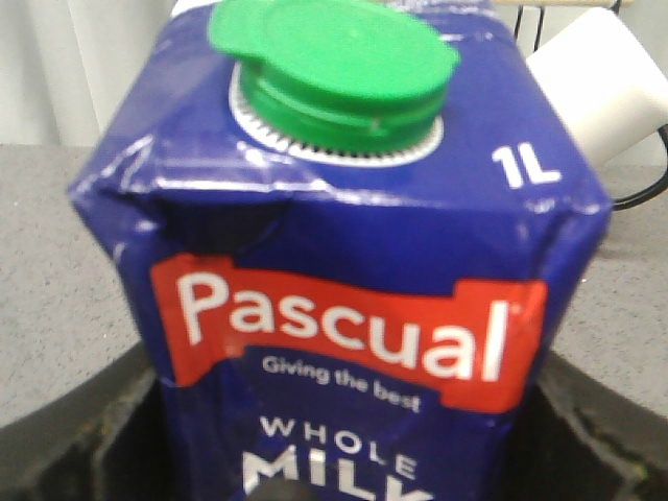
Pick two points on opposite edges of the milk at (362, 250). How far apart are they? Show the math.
True size: about 5.7 cm
Opposite edges: (104, 250), (595, 250)
Size in the image = 595 - 104 = 491 px
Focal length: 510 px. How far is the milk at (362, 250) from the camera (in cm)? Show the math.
Distance = focal length * true size / size in the image = 510 * 5.7 / 491 = 5.9 cm
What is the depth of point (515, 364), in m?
0.067
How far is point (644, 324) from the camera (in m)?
0.335
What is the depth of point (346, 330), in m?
0.066
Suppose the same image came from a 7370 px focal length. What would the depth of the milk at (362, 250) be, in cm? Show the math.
Distance = focal length * true size / size in the image = 7370 * 5.7 / 491 = 85.6 cm
